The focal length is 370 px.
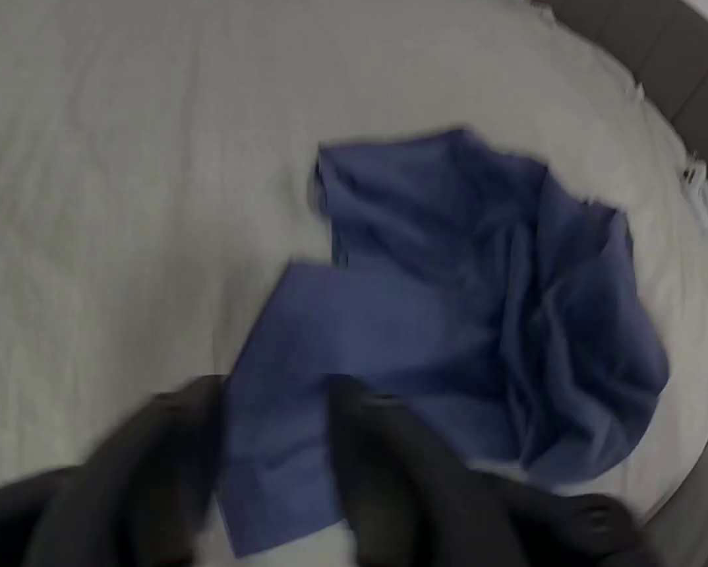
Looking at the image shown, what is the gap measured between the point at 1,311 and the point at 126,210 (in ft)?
0.328

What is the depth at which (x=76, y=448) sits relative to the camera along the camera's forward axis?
136mm

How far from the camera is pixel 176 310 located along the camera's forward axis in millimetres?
185

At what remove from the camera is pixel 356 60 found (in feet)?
1.159

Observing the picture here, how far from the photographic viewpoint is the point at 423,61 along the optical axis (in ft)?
1.309

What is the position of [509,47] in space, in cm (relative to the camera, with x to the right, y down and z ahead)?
(28.9, -38.1, 52.7)

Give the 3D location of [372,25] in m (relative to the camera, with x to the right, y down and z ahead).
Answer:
(0.039, -0.336, 0.416)

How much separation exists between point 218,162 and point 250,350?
0.135 m

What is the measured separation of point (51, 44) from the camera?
232mm

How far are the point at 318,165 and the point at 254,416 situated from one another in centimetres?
17.4

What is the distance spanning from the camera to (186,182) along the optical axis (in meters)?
0.221

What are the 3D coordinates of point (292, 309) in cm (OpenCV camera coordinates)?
(-3.2, 1.4, 19.7)

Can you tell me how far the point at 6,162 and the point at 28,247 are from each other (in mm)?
84

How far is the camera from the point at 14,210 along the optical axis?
166mm

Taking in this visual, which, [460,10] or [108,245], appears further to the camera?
[460,10]

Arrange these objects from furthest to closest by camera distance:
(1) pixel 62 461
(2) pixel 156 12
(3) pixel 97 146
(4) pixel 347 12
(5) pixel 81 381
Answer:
(4) pixel 347 12 → (2) pixel 156 12 → (3) pixel 97 146 → (5) pixel 81 381 → (1) pixel 62 461

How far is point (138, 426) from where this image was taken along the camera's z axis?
0.244 feet

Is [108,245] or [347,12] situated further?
[347,12]

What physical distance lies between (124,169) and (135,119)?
53mm

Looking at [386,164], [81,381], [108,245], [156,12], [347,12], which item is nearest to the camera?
[81,381]

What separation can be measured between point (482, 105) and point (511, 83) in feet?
0.390

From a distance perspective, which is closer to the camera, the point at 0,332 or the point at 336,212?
the point at 0,332

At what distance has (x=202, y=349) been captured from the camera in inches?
7.16
